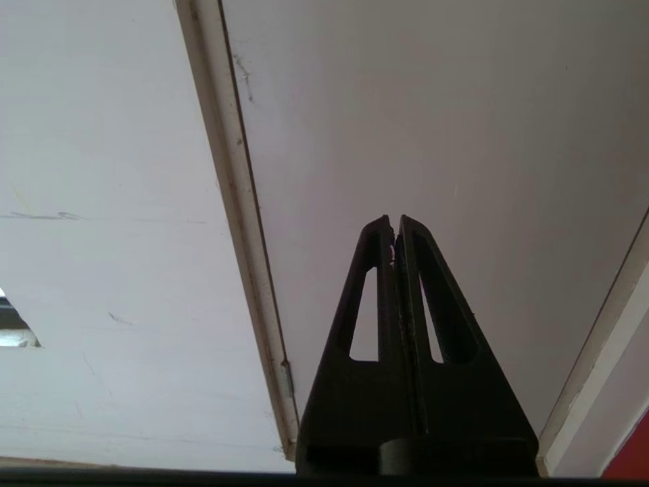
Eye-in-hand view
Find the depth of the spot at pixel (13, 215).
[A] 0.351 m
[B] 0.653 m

[B]

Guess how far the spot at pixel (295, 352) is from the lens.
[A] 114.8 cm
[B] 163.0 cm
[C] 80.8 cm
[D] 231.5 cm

[C]

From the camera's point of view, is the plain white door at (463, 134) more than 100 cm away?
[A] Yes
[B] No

[B]

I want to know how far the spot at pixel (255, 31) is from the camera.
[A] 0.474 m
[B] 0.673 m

[A]

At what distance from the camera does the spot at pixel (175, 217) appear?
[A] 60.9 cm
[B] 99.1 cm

[A]

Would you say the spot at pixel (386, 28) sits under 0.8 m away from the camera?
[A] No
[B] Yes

[B]

